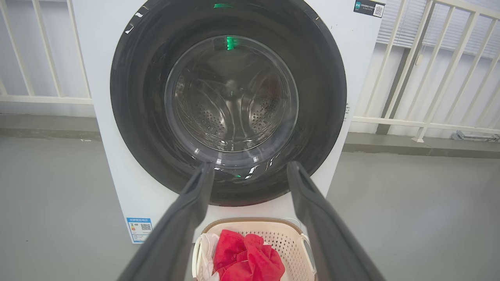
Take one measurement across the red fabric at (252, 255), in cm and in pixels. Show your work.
Real span ≈ 17.6 cm
Opposite edges: (214, 255), (278, 255)
Span in the image = 278 − 214 = 64 px
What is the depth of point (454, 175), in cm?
115.8
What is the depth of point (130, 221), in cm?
56.2
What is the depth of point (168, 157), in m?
0.455
